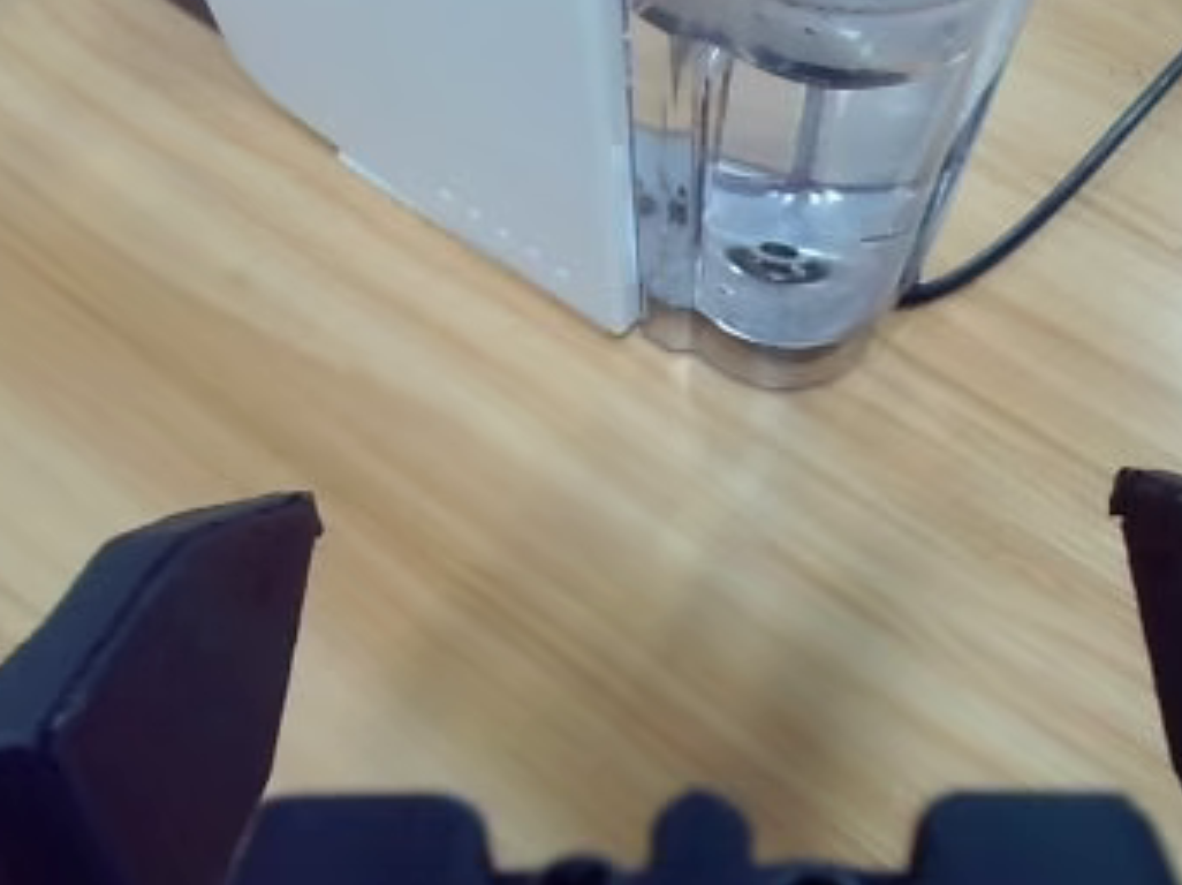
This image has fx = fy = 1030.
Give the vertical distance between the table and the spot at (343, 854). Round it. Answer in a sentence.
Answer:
It's 22 cm up.
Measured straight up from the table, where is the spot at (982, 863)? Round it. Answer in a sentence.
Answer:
Its height is 23 cm.
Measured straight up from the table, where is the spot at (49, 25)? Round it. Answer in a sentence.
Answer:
Its height is 0 cm.
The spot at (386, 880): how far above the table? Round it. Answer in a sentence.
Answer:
Its height is 22 cm.
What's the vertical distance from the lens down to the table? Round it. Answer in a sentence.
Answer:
The camera is at 28 cm.
